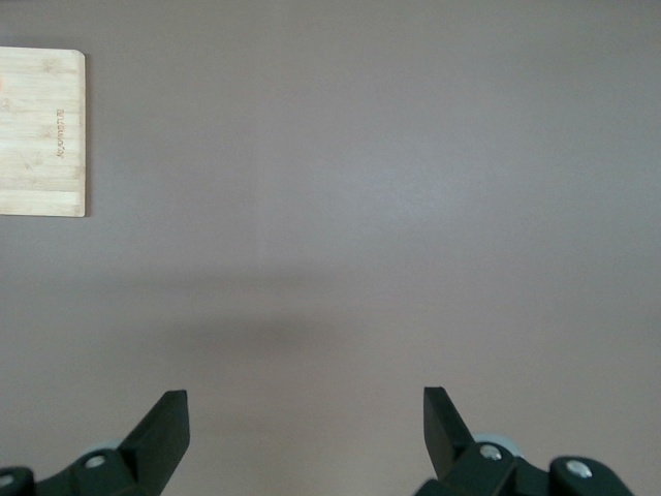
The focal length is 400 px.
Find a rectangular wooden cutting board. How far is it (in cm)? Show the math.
Position in the image: (42, 82)
Edges: (42, 49), (42, 215)
Apparent size = 215 - 49 = 166 px
True size: about 24.0 cm
Depth = focal length * true size / apparent size = 400 * 24.0 / 166 = 57.8 cm
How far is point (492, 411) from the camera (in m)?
0.608
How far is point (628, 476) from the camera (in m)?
0.611
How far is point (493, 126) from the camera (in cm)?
58.2
